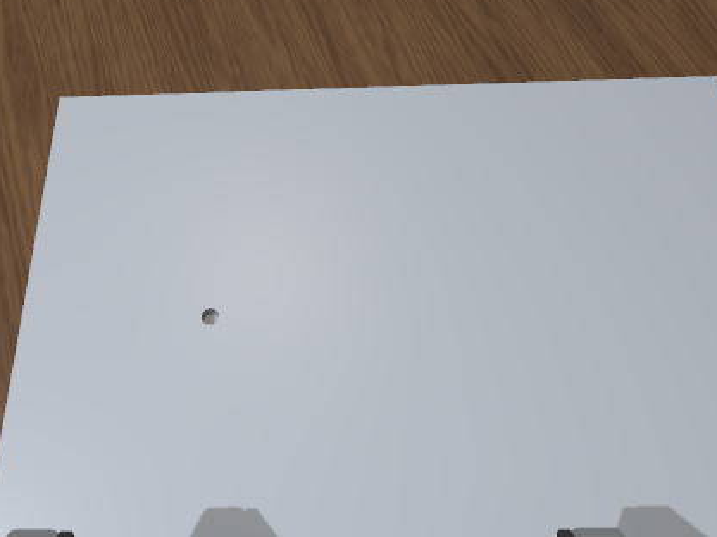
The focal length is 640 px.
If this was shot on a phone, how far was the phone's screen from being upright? Approx. 66 degrees.
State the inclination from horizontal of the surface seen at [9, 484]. Approx. 0 degrees.
